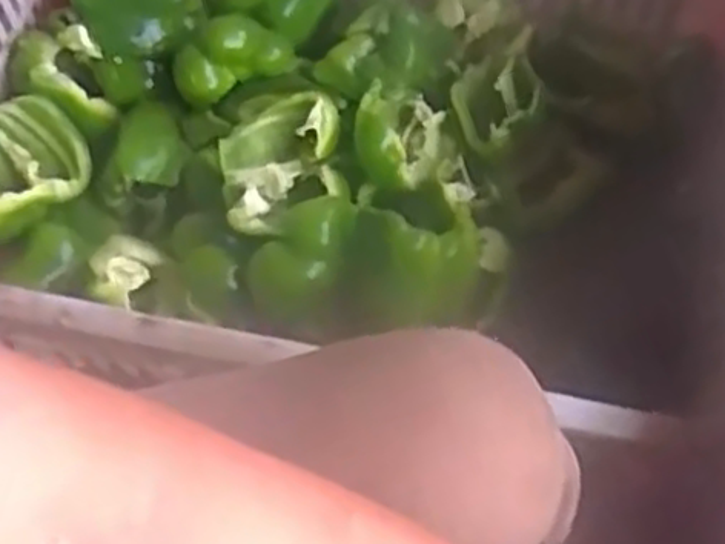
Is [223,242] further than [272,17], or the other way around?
[272,17]

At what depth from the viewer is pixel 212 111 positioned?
676 millimetres

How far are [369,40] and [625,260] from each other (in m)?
0.227

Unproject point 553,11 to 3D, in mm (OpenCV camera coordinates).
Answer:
(132, -179, 686)

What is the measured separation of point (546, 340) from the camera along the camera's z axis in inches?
24.79

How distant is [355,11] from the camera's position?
2.274 ft

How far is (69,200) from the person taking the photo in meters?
0.668

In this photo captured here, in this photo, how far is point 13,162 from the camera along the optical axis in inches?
26.51

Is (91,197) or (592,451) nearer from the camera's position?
(592,451)

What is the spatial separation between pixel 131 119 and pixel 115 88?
33 millimetres

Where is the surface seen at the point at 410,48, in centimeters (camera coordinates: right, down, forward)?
(3.3, -15.0, 67.2)

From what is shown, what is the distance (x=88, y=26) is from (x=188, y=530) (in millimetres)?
533

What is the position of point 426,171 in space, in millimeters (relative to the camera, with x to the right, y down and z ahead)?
(39, -62, 618)

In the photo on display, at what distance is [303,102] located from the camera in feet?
2.021

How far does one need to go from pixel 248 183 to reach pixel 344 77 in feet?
0.364

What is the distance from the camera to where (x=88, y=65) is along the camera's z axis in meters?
0.704

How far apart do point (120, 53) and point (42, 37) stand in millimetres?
56

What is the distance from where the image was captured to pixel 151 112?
2.270 feet

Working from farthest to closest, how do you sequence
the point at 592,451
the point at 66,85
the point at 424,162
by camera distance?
1. the point at 66,85
2. the point at 424,162
3. the point at 592,451

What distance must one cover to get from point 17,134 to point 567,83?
374mm

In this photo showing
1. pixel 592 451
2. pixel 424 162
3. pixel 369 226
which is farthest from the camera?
pixel 424 162

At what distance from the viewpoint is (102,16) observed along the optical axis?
0.696 metres
